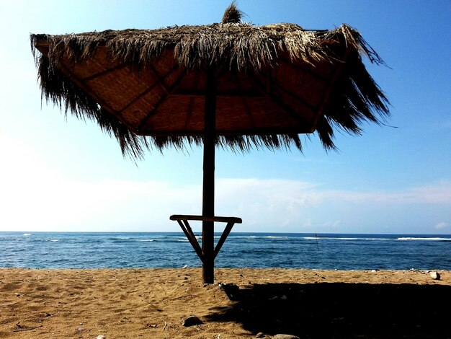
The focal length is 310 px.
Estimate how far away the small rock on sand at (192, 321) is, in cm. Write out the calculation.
Edge pixels: (181, 324), (202, 321)
Physical size ≈ 19.9 cm
Apparent size = sqrt((202 - 181)^2 + (324 - 321)^2) = 21 px
Distance = focal length * physical size / apparent size = 310 * 19.9 / 21 = 293.8 cm
